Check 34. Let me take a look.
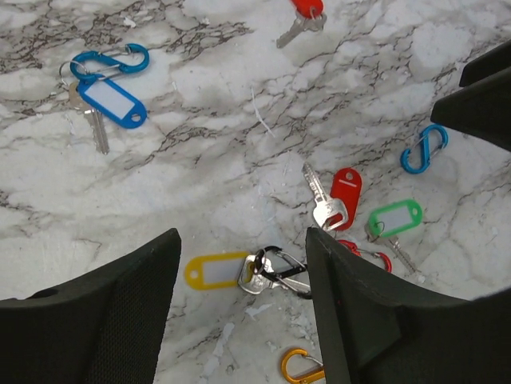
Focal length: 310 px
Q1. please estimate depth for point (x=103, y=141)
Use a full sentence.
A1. Point (x=103, y=141) is at a depth of 8.2 inches.

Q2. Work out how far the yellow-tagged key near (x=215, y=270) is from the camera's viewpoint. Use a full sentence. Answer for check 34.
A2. The distance from the camera to the yellow-tagged key near (x=215, y=270) comes out to 8.2 inches.

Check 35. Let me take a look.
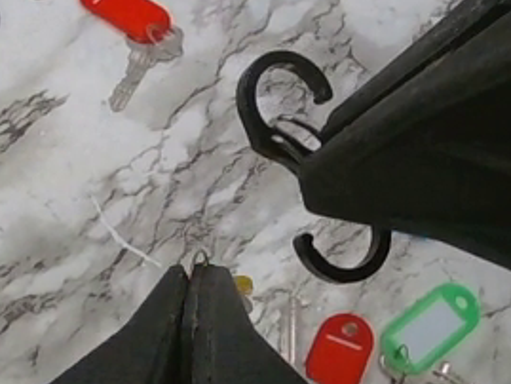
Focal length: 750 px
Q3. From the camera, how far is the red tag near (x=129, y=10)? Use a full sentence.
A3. The red tag near (x=129, y=10) has a depth from the camera of 13.7 inches.

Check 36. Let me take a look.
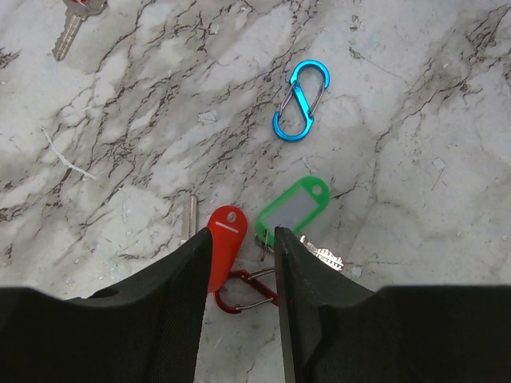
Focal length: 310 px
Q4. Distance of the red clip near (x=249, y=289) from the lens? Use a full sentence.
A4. Judging by eye, the red clip near (x=249, y=289) is 6.8 inches from the camera.

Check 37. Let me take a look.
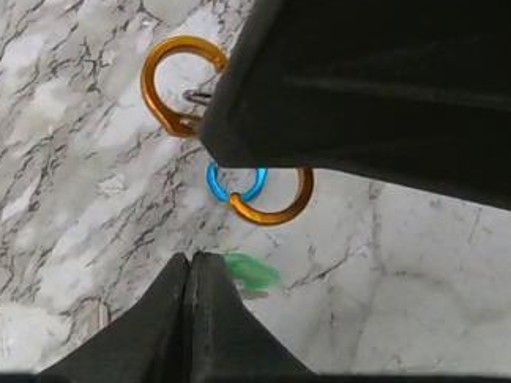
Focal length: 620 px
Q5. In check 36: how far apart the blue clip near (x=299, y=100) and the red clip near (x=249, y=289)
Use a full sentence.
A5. distance from the blue clip near (x=299, y=100) to the red clip near (x=249, y=289) is roughly 4.4 inches

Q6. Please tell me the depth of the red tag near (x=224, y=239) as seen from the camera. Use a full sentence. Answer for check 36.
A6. The red tag near (x=224, y=239) lies at roughly 6.7 inches from the camera.

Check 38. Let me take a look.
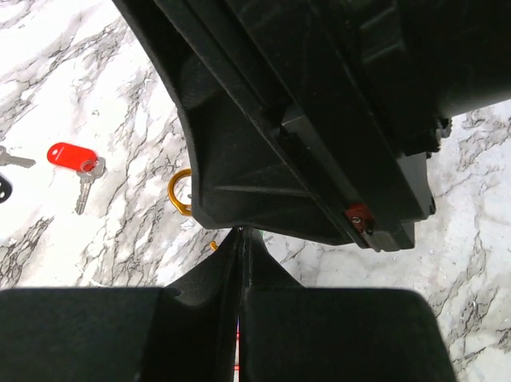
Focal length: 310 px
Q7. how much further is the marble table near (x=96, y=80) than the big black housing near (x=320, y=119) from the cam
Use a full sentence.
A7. With the big black housing near (x=320, y=119) set to zero depth, the marble table near (x=96, y=80) sits at 9.9 inches.

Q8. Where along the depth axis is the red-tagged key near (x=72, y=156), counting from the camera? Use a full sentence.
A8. The photo places the red-tagged key near (x=72, y=156) at a depth of 10.9 inches.

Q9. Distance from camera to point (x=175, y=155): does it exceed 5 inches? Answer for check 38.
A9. Yes

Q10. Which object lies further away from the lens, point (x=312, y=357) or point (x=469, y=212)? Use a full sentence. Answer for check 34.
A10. Between point (x=312, y=357) and point (x=469, y=212), the more distant from the lens is point (x=469, y=212).

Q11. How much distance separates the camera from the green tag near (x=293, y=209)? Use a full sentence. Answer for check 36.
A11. From where the picture was taken, the green tag near (x=293, y=209) is about 7.0 inches away.

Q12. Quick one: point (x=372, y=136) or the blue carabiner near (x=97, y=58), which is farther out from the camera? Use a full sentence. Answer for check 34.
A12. Between the blue carabiner near (x=97, y=58) and point (x=372, y=136), the one lying at greater depth is point (x=372, y=136).

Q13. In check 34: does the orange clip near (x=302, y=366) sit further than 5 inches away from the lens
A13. Yes

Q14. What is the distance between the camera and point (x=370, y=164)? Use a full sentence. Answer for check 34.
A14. Measured from the camera, point (x=370, y=164) is 9.7 inches away.

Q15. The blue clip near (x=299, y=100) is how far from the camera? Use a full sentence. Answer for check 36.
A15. The blue clip near (x=299, y=100) has a depth from the camera of 7.1 inches.

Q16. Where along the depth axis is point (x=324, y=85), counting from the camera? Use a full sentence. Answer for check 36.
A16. Point (x=324, y=85) has a depth from the camera of 7.2 inches.

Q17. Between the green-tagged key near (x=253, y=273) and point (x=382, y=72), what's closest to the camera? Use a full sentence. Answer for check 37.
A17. Weighing the green-tagged key near (x=253, y=273) against point (x=382, y=72) for camera distance, the nearer is point (x=382, y=72).

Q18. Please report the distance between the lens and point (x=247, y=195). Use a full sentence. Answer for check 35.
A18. The distance from the camera to point (x=247, y=195) comes out to 12.6 inches.

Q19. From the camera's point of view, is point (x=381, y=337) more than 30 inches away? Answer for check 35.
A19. No

